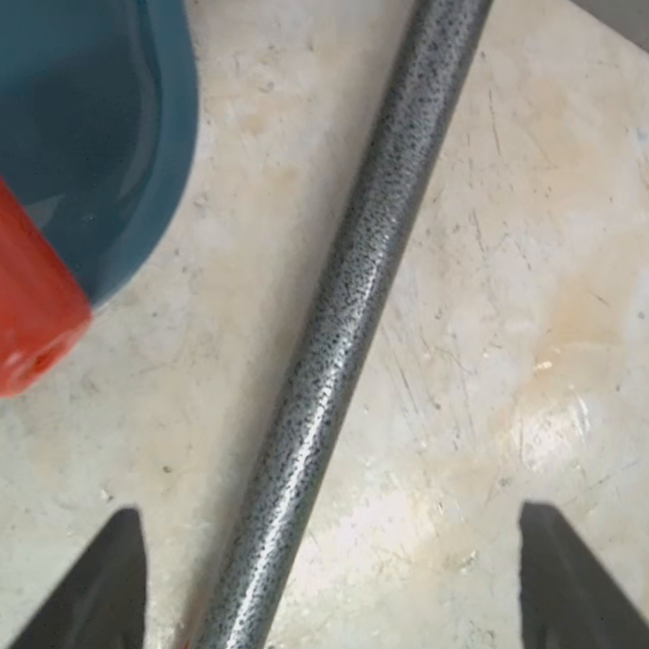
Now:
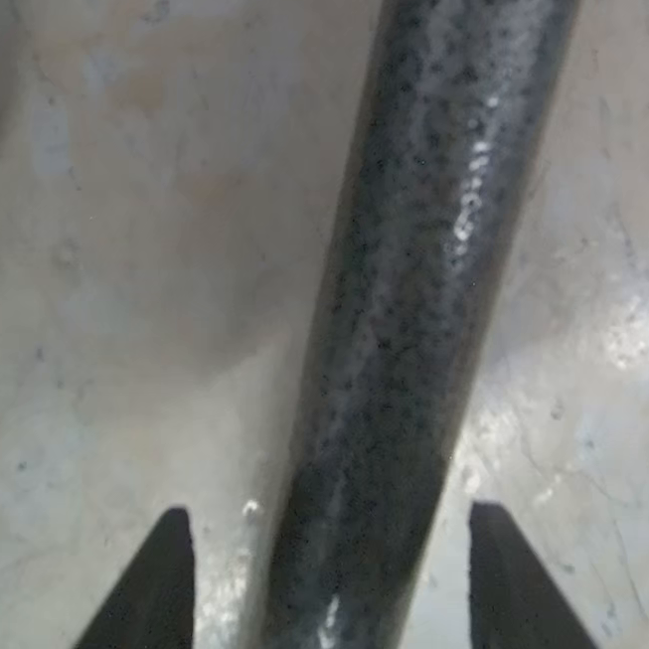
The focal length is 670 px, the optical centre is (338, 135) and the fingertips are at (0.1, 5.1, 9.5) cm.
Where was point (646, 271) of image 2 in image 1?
[486, 246]
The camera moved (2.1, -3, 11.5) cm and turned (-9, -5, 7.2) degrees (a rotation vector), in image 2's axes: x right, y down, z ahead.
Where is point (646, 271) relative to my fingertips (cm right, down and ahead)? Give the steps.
Match in image 1: (486, 246)
Lens distortion: small
Corrected for the turn = (486, 246) rotated by (9, 5, -7.2) degrees = (553, 118)
Shift in y = 118 − 271 = -153 px
Pixels from centre = 118 − 135 = -17 px
Depth = (focal length × move down − pixels from centre × move ahead) ÷ shift = (670 × (-3) − (-17) × 11.5) ÷ (-153) = (-2010 − (-195.5)) ÷ (-153) = -1814.5 ÷ (-153) = 11.9 cm
Right of the camera ≈ 5.4 cm
Down from the camera ≈ 2.2 cm
Offset = (right, down, depth) − fingertips = (5.4, 2.2, 11.9) − (0.1, 5.1, 9.5) = (5.3, -2.9, 2.4) cm
If I closed now, would that point be between the fingertips? no
